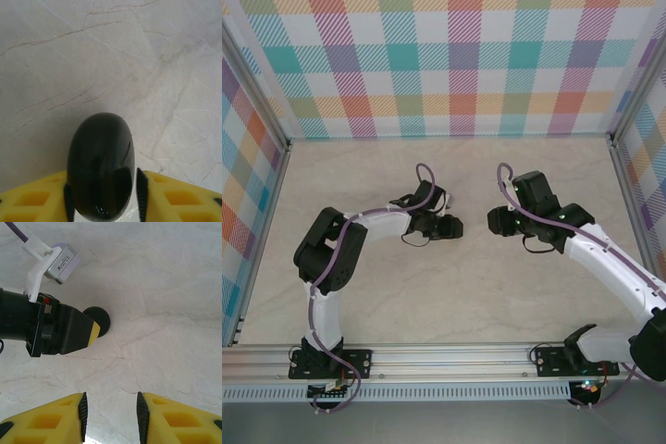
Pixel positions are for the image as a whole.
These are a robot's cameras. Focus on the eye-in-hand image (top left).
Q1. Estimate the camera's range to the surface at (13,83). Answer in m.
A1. Maybe 0.080m.

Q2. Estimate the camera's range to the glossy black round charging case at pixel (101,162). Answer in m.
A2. Maybe 0.068m.

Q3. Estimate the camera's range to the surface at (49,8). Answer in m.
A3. Maybe 0.086m.

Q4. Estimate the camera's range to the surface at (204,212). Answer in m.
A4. Maybe 0.055m.

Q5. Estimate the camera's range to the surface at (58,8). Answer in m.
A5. Maybe 0.088m.

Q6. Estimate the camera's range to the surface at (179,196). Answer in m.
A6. Maybe 0.067m.

